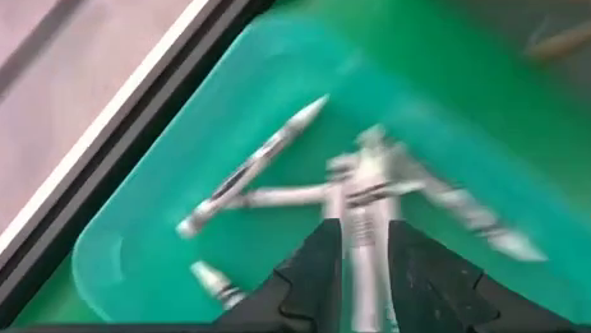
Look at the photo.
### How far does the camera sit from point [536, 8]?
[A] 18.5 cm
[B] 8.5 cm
[A]

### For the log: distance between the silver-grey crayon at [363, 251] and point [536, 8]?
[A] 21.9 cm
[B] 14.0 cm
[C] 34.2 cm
[B]

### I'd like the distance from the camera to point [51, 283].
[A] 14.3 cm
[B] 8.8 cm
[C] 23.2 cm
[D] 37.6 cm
[C]

